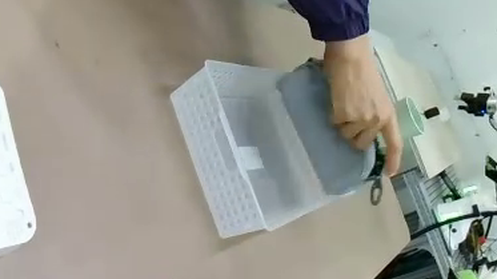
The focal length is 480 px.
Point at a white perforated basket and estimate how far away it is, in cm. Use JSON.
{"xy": [220, 115], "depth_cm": 55.0}
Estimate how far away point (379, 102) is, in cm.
64.5
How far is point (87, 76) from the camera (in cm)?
49.2
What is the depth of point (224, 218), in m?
0.579
